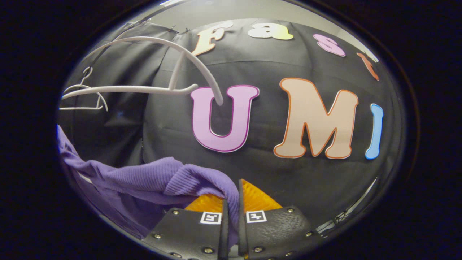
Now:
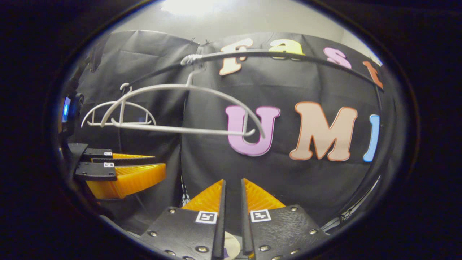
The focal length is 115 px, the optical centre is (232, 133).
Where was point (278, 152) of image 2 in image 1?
[258, 147]
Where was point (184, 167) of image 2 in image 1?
hidden
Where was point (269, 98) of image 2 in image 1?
[245, 76]
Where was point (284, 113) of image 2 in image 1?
[265, 94]
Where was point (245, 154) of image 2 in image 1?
[214, 149]
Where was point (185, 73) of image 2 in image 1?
[155, 58]
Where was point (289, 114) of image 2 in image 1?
[271, 95]
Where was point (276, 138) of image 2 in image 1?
[254, 127]
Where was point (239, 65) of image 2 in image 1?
[212, 44]
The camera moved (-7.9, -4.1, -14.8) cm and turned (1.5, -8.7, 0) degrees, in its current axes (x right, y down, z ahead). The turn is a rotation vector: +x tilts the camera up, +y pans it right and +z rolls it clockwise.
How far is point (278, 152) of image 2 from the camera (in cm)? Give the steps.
Same point in image 1: (258, 147)
Lens distortion: small
With the camera's turn undone = (258, 147) rotated by (-1.5, 8.7, 0) degrees = (277, 151)
Disparity in x = 277 - 278 = -1 px, too small to triangulate
Depth by eye ≈ 52.1 cm
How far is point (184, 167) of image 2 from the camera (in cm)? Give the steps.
Same point in image 1: hidden, so can't triangulate
Depth by eye ≈ 72.6 cm
